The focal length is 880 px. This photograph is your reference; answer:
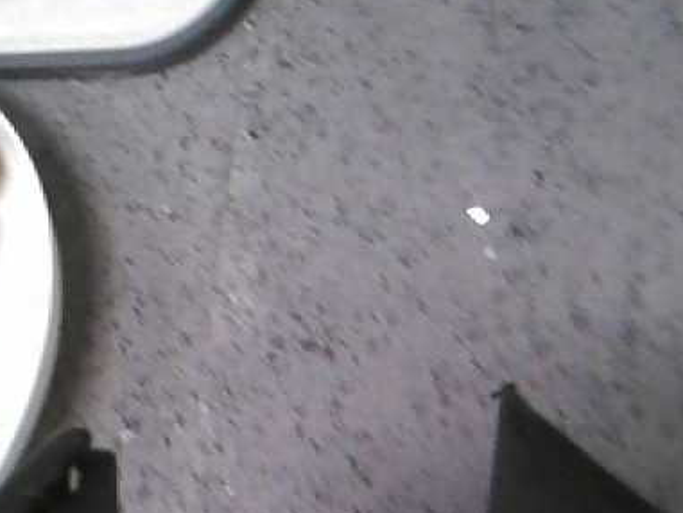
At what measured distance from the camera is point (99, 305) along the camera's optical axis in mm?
253

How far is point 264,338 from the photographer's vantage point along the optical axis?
0.240 m

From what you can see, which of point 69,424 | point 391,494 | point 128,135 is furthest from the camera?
point 128,135

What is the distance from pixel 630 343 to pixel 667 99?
68mm

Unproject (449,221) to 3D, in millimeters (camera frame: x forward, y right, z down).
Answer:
(242, 29, -10)

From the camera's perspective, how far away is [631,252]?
229 millimetres

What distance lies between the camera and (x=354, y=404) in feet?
0.752

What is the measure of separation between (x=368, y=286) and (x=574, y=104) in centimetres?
7.5

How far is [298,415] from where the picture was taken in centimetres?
23.1

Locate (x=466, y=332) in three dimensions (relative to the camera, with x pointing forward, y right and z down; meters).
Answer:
(0.230, 0.032, 0.020)

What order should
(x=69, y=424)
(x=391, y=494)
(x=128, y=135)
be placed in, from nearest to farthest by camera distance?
(x=391, y=494) → (x=69, y=424) → (x=128, y=135)

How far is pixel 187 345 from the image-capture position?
0.244 metres

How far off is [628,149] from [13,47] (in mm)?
195

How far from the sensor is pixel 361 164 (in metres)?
0.254

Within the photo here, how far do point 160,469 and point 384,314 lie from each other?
72 millimetres

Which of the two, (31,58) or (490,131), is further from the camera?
(31,58)

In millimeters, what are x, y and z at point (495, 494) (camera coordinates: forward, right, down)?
(118, 20, 31)

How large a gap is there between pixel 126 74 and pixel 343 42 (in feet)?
0.231

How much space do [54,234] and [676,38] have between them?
0.179 meters

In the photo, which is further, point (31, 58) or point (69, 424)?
point (31, 58)

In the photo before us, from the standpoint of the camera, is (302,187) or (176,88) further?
(176,88)

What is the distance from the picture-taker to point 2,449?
0.224 metres

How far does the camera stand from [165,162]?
0.876 feet
